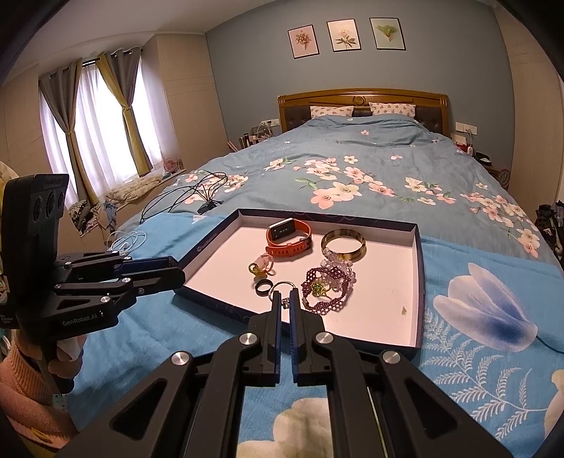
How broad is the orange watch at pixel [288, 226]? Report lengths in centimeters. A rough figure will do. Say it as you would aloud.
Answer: seven centimetres
